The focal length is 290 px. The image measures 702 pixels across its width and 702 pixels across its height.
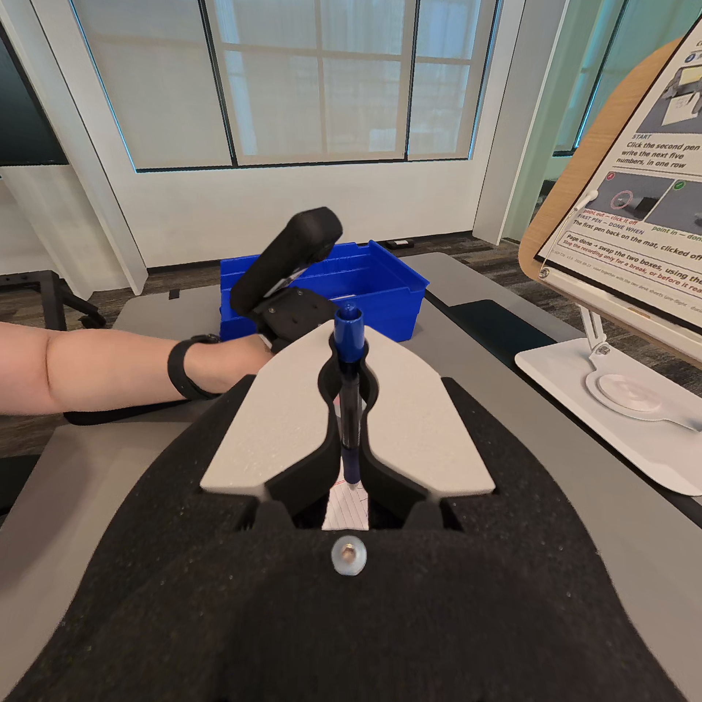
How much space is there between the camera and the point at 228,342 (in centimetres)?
26.8

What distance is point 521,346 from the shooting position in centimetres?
46.3

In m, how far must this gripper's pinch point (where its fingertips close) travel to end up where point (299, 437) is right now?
0.077

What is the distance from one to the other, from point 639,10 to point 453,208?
92.15 inches

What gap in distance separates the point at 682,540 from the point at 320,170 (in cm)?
294.1

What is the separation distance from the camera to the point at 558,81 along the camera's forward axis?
2.557 meters

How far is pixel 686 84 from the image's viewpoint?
0.262 m

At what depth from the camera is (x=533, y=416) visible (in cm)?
35.2

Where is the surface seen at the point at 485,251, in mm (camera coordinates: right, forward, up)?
(1380, 3025, 1023)

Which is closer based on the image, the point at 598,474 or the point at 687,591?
the point at 687,591

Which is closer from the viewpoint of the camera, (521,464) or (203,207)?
(521,464)

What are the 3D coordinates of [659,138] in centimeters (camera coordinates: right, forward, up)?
(28.7, 27.5, 19.8)

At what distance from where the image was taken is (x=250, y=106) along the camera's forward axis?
222.6cm

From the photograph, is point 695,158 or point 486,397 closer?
point 695,158

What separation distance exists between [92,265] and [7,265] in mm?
615

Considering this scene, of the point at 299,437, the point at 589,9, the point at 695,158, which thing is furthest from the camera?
the point at 589,9

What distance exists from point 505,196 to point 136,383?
354.6 centimetres

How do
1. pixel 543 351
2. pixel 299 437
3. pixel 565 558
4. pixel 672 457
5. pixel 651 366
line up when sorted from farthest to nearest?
pixel 651 366 > pixel 543 351 > pixel 672 457 > pixel 299 437 > pixel 565 558

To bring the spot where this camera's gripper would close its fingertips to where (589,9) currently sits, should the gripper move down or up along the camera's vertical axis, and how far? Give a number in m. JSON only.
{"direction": "up", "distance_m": 2.620}

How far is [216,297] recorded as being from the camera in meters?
0.617

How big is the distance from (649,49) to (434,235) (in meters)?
2.779

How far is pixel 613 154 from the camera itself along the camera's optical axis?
0.306 metres

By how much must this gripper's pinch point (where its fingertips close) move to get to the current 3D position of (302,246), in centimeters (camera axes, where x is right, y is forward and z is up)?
(-3.2, 5.5, 6.0)

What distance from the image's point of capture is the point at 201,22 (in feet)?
6.287

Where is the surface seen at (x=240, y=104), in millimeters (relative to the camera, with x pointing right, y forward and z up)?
(-824, 2201, 1846)

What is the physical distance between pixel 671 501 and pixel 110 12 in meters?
3.166

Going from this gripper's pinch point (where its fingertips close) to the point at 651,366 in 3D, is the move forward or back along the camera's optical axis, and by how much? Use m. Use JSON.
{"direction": "forward", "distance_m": 1.384}
